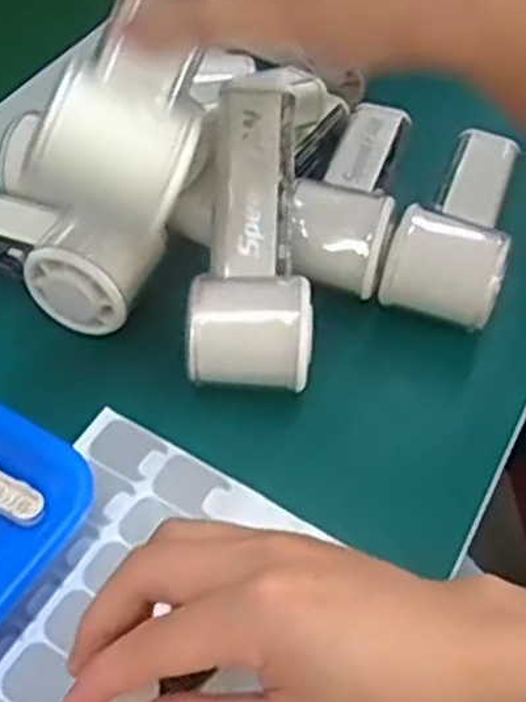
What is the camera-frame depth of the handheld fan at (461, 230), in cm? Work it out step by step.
Edge pixels: (482, 130), (429, 317)
Physical size parallel to the image plane ≈ 11.0 cm
Size in the image = √((482 − 429)² + (317 − 130)²) = 194 px
Focal length ≈ 870 px
Depth = focal length × physical size / size in the image = 870 × 11.0 / 194 = 49.3 cm
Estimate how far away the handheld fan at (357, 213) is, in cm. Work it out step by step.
Edge pixels: (365, 103), (333, 289)
Physical size parallel to the image plane ≈ 11.1 cm
Size in the image = √((365 − 333)² + (289 − 103)²) = 189 px
Depth = focal length × physical size / size in the image = 870 × 11.1 / 189 = 51.1 cm
